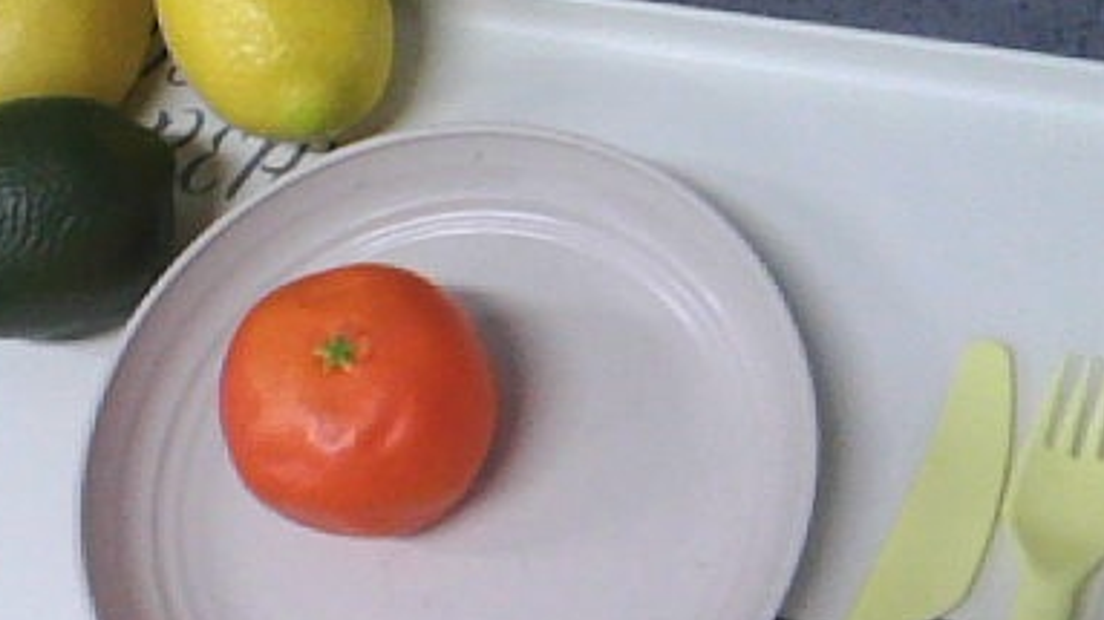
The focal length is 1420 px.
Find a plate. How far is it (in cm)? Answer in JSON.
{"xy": [609, 578], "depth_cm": 36.2}
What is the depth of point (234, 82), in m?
0.389
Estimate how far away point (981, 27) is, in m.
0.393
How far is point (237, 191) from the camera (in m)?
0.435
